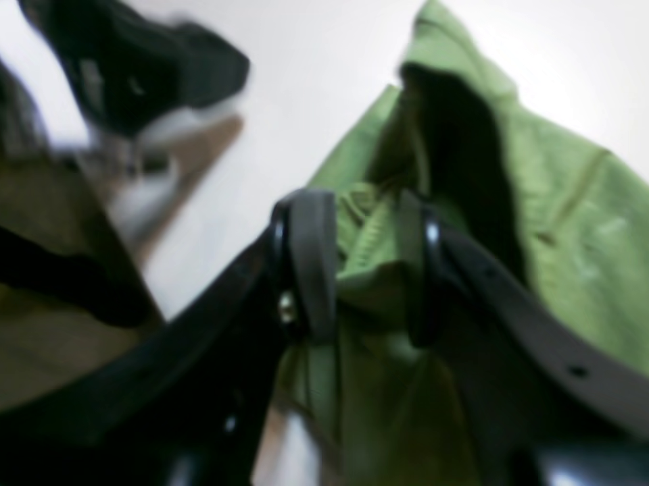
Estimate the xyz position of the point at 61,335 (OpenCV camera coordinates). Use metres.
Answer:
(-0.706, 0.252, 1.084)

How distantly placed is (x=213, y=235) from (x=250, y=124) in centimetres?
6.7

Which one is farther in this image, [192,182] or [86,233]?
[86,233]

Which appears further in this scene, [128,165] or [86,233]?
[86,233]

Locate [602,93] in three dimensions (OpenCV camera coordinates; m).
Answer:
(0.157, -0.085, 0.191)

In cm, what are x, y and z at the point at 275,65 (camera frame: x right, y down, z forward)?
(-2.8, -10.4, 22.1)

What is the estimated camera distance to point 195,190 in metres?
0.220

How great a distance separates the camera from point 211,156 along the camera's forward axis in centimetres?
22.1

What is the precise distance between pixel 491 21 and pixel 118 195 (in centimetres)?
23.9

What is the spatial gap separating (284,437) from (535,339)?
0.542ft

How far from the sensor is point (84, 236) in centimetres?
108.9

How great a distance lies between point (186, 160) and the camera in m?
0.223

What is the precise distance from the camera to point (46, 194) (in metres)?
1.123

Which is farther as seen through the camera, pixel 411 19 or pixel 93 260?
pixel 93 260

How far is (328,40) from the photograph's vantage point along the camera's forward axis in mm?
217

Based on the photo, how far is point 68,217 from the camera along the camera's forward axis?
1105 millimetres

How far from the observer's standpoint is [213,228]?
21.6cm

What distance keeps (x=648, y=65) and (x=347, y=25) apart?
0.175 metres

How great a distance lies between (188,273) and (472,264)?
6.79 inches

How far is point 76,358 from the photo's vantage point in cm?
107.1

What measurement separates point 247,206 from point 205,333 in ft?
0.505
